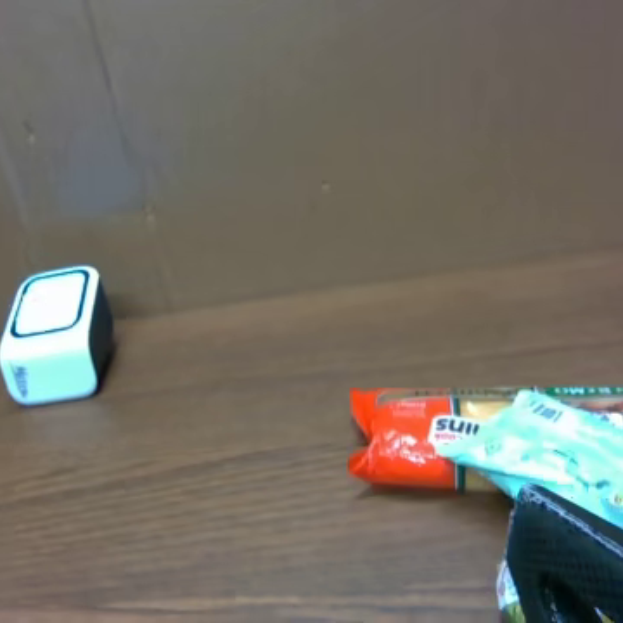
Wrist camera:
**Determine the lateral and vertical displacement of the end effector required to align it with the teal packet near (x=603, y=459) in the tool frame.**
To line the gripper up with the teal packet near (x=603, y=459) in its own frame, it should move 0.187 metres right and 0.116 metres down.

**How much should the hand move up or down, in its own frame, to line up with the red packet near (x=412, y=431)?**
The up/down offset of the red packet near (x=412, y=431) from the tool axis, in gripper coordinates, is 0.144 metres down.

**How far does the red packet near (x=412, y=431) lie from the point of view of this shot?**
The distance from the camera to the red packet near (x=412, y=431) is 0.351 metres.

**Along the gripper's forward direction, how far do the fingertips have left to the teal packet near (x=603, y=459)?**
The remaining forward travel before the fingers are even with the teal packet near (x=603, y=459) is 0.156 metres.

